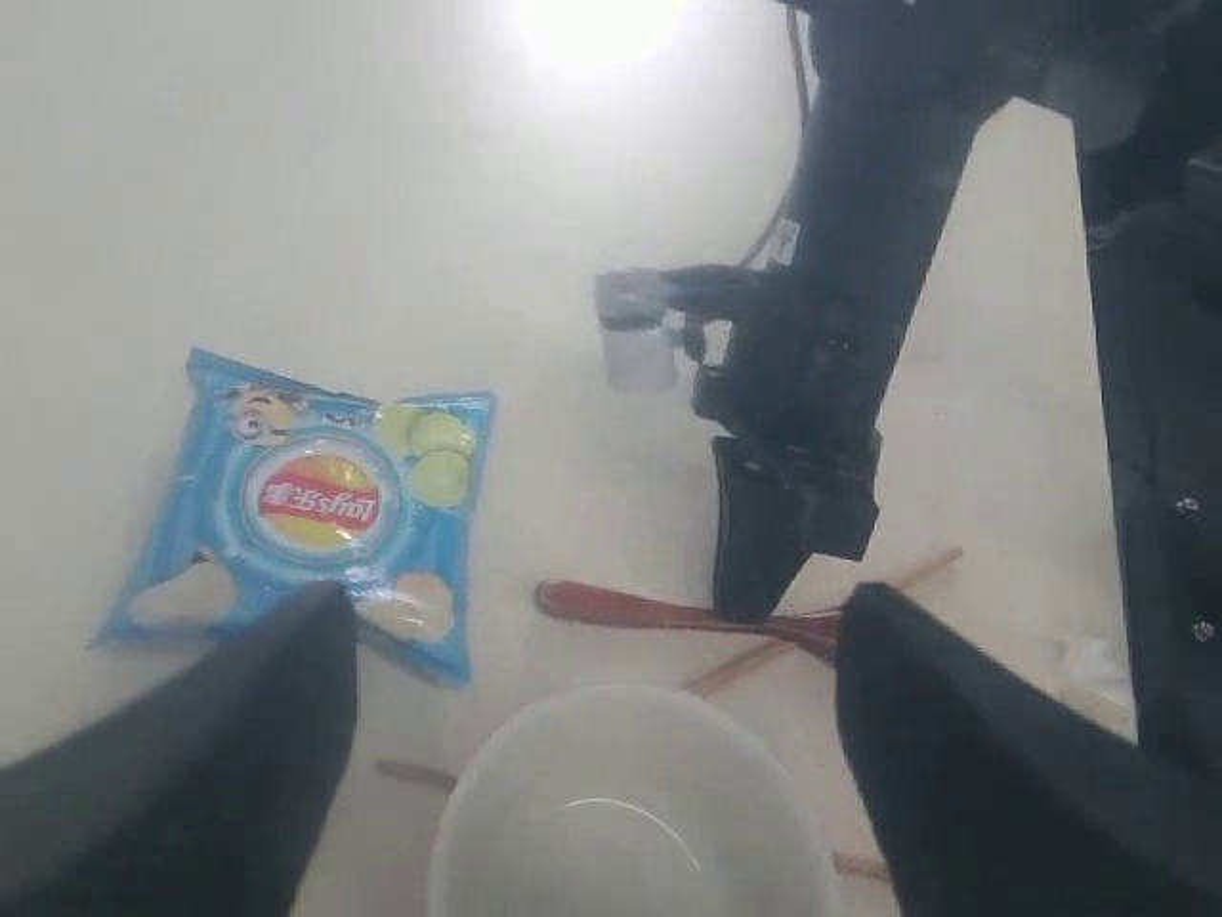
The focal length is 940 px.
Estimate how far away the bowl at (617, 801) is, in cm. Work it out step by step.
True size ≈ 11.4 cm
Opposite edges: (449, 801), (799, 801)
Apparent size = 799 − 449 = 350 px
Distance = focal length × true size / apparent size = 940 × 11.4 / 350 = 30.6 cm
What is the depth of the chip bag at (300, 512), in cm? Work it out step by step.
True size ≈ 10.5 cm
Opposite edges: (168, 496), (466, 532)
Apparent size = √((466 − 168)² + (532 − 496)²) = 300 px
Distance = focal length × true size / apparent size = 940 × 10.5 / 300 = 32.9 cm
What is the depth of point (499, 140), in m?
0.543
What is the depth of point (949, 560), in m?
0.441
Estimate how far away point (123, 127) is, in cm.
47.7
